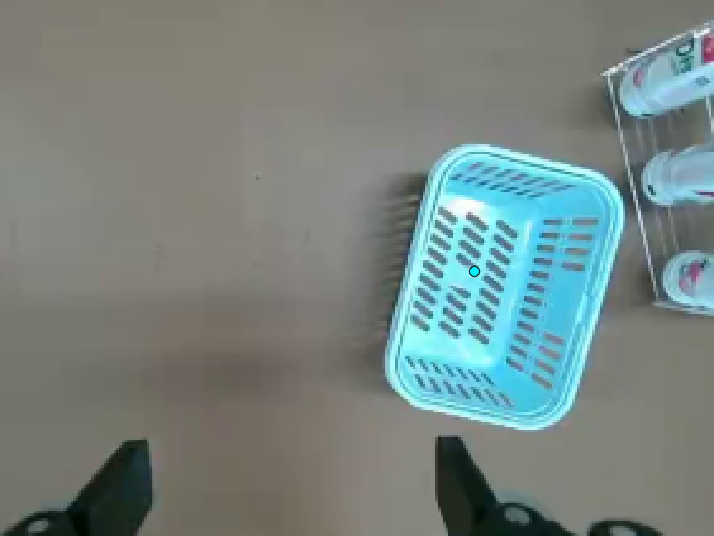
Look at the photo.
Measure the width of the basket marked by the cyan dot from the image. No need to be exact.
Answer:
~20 cm
